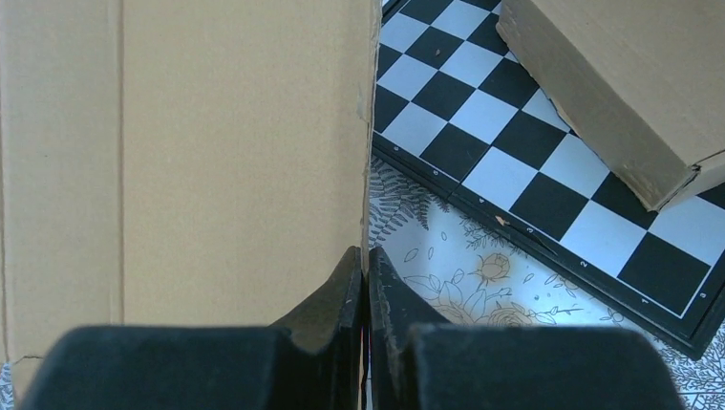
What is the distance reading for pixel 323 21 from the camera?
0.179m

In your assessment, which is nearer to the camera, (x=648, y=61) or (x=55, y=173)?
(x=55, y=173)

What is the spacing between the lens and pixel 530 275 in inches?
10.32

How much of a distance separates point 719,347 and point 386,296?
9.39 inches

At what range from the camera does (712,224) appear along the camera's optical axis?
0.759ft

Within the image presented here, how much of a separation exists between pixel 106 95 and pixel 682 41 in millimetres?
308

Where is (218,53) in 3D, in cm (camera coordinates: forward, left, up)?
(18.9, 6.6, 7.0)

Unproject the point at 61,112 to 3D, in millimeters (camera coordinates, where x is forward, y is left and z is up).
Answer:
(200, 145, 45)

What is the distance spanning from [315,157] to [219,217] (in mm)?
55

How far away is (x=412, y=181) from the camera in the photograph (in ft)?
1.015

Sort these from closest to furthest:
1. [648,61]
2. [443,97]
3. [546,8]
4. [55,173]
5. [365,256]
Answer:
[365,256] < [55,173] < [648,61] < [546,8] < [443,97]

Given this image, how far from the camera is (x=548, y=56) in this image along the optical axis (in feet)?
0.886

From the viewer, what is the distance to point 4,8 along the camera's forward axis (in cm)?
19.0

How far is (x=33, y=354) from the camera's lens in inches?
8.30

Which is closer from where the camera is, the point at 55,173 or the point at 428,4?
the point at 55,173

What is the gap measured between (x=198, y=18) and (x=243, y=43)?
25 millimetres

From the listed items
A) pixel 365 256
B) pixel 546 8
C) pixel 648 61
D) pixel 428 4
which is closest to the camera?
pixel 365 256

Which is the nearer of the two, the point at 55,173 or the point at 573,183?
the point at 55,173

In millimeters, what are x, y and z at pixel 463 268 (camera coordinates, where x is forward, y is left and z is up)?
(273, -67, -42)

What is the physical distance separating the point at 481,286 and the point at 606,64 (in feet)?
0.494

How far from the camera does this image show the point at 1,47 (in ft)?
0.629

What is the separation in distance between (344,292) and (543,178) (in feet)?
0.691

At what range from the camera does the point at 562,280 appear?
0.256 meters
